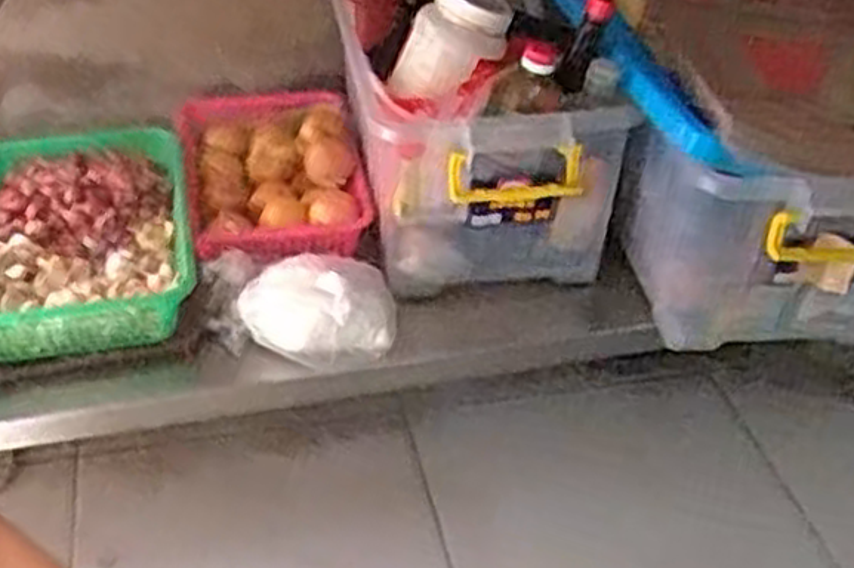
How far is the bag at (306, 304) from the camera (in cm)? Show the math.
Opposite edges: (236, 310), (396, 310)
Real size ≈ 16.9 cm
Size in the image = 396 - 236 = 160 px
Focal length ≈ 1080 px
Distance = focal length × real size / size in the image = 1080 × 16.9 / 160 = 114.1 cm
